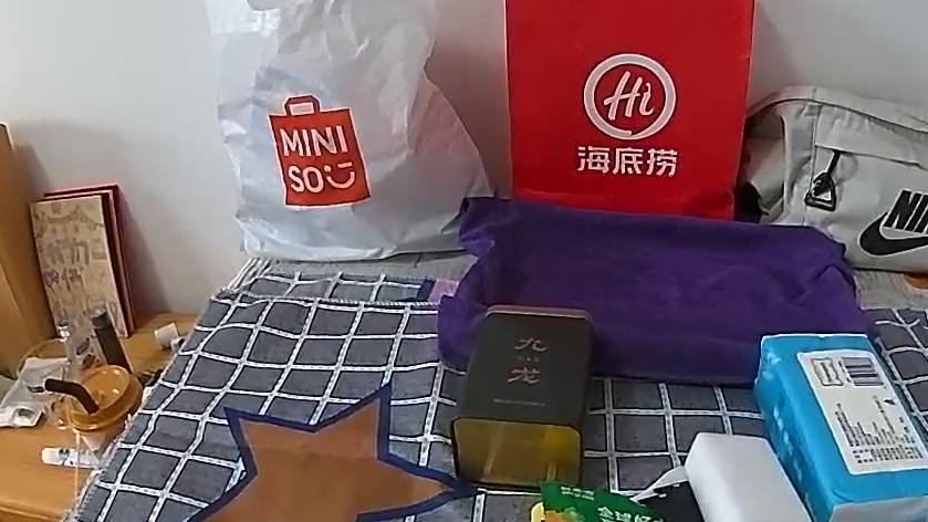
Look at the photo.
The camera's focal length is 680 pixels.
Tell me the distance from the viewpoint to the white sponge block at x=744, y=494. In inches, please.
It's roughly 14 inches from the lens.

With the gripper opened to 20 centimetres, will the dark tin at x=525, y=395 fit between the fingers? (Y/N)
Y

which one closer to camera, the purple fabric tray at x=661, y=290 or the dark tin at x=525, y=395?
The dark tin is the nearer one.

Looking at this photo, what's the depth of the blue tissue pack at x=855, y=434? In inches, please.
Roughly 15 inches from the viewpoint.

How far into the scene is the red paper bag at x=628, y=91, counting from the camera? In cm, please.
I'd say 59 centimetres.

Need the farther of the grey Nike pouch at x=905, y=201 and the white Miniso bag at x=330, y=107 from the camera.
I'd go with the grey Nike pouch.

